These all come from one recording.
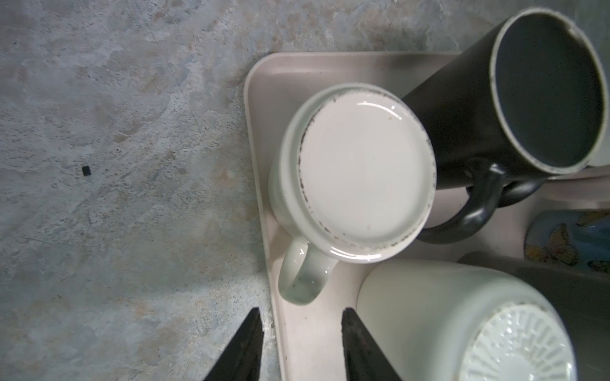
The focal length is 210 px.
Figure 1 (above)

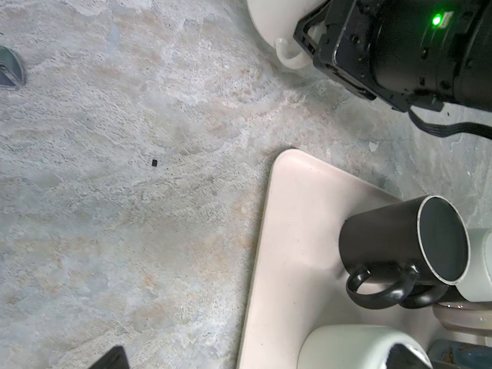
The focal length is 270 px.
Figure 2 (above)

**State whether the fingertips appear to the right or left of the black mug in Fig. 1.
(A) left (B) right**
A

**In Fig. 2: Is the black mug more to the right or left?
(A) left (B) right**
B

